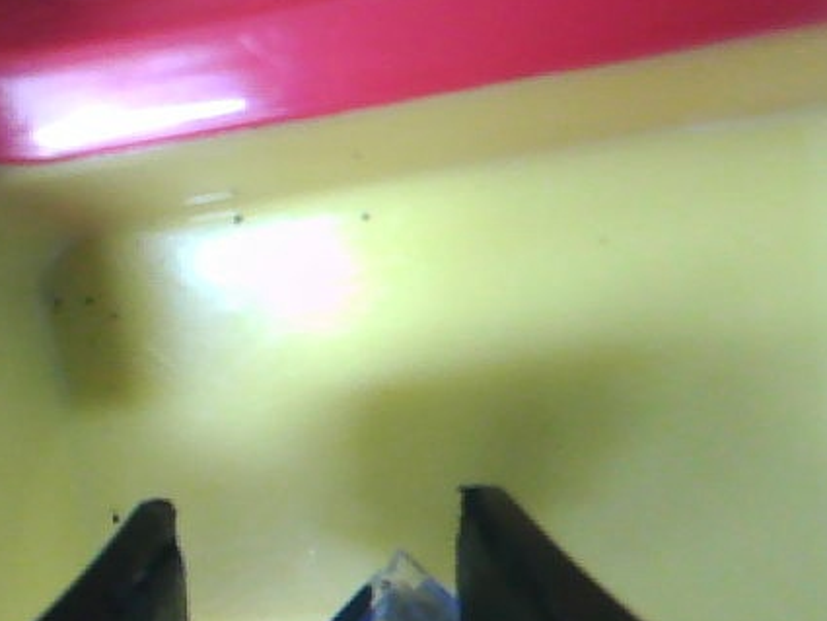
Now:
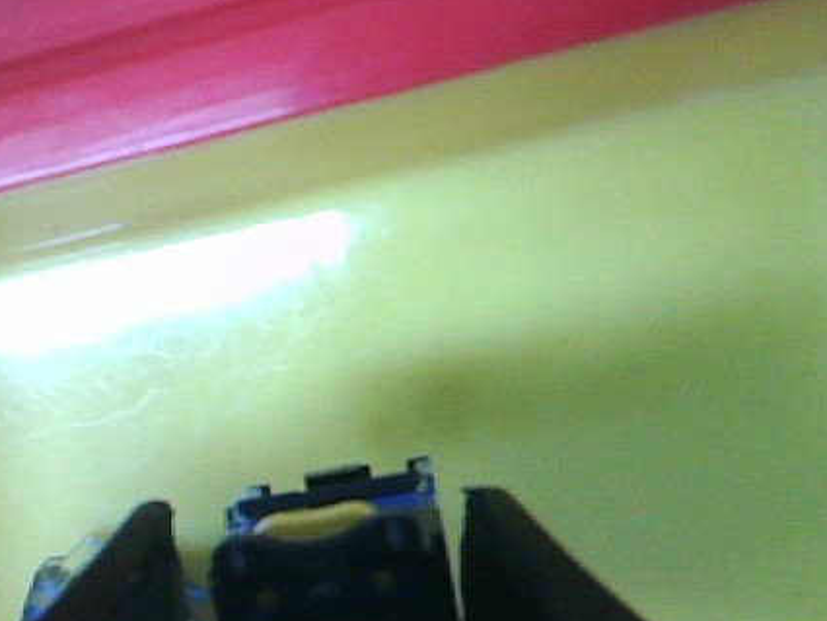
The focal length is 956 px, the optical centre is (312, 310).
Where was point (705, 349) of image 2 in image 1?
out of view
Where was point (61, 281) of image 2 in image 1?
[357, 212]
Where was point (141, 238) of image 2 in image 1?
[457, 167]
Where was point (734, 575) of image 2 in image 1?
out of view
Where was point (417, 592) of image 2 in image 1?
moved
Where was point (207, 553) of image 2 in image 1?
hidden
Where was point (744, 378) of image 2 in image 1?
out of view
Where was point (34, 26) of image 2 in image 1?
out of view
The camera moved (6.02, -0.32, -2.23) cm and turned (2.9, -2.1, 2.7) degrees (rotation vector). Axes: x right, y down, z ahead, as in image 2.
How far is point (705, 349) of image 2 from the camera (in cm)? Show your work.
Same point in image 1: out of view, so can't triangulate
Depth by eye: about 16.9 cm
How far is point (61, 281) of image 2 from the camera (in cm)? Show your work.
Same point in image 1: (357, 212)
Lens distortion: small
Corrected for the turn = (357, 212) rotated by (-2.9, 2.1, -2.7) degrees = (388, 258)
Parallax in x = 388 - 61 = 327 px
Pixels from centre = 388 - 312 = 76 px
Depth = (focal length * move right - pixels from centre * move ahead) / parallax = (956 * 6.02 - 76 * (-2.23)) / 327 = (5755.12 - (-169.48)) / 327 = 5924.6 / 327 = 18.1 cm
